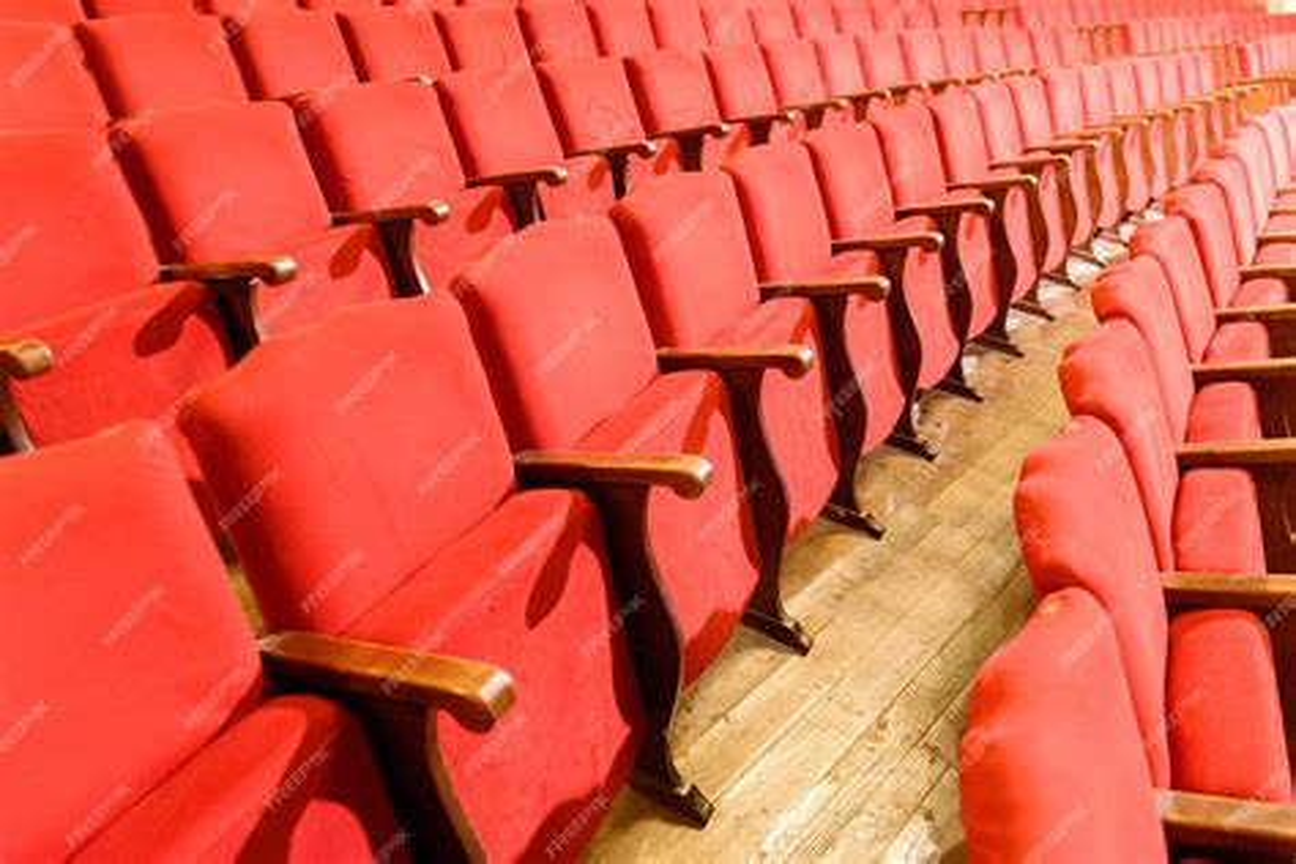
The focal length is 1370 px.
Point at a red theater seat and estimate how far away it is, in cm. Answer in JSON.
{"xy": [630, 411], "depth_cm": 201.6}
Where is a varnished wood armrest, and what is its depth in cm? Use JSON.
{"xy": [395, 673], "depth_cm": 142.5}
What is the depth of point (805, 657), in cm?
222.7
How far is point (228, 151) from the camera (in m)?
2.411
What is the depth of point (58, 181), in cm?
212.1
